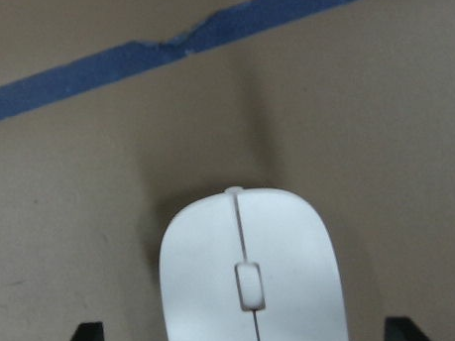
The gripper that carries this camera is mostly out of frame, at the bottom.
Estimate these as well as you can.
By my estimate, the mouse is 143 millimeters from the camera.
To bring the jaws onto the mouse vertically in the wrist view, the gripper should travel 18 millimeters up.
